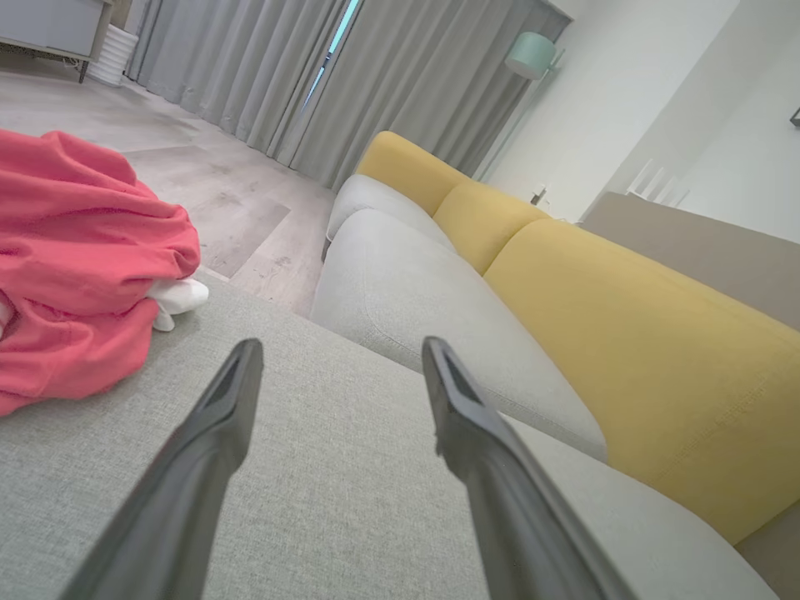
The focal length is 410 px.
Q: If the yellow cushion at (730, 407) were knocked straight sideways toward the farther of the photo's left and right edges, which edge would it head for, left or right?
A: left
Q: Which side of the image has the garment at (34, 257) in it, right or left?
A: left
